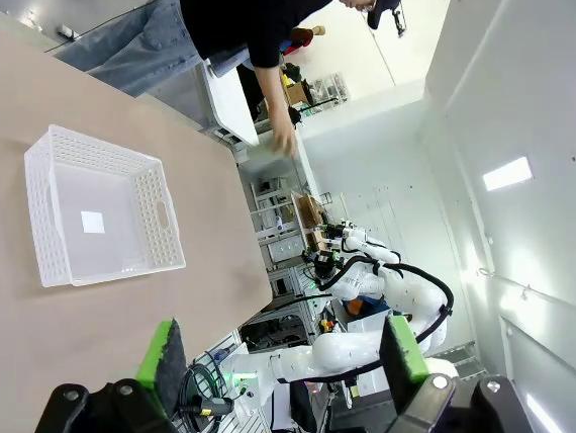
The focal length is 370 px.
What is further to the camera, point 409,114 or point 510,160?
point 409,114

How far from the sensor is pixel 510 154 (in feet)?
9.437

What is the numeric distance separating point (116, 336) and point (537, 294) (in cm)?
355.0

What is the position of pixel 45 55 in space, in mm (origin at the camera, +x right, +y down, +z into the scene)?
(-417, -280, 493)

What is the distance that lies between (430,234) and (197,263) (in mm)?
4387

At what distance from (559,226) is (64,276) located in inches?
122.66

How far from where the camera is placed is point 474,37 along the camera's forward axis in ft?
9.129

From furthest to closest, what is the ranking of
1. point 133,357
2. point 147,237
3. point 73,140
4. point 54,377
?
point 147,237 > point 133,357 > point 73,140 > point 54,377

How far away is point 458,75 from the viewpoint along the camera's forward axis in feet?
11.089

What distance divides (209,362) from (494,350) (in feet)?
14.653

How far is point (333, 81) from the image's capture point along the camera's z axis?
4138 millimetres

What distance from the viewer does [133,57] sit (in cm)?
95.1

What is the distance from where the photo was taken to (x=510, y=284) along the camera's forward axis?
11.147 feet

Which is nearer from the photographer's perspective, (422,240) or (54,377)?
(54,377)

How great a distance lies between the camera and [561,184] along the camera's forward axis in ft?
7.210

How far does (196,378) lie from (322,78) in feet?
12.814

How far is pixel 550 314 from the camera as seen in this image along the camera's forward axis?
2.634m

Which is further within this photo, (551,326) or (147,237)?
(551,326)

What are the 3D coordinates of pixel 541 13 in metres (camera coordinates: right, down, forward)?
(1.718, -1.349, 1.763)

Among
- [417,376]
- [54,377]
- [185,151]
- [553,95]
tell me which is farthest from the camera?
[553,95]

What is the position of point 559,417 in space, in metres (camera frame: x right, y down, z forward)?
(2.673, 1.954, 2.466)

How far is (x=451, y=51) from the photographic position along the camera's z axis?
3.328 meters

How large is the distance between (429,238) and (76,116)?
474.3cm
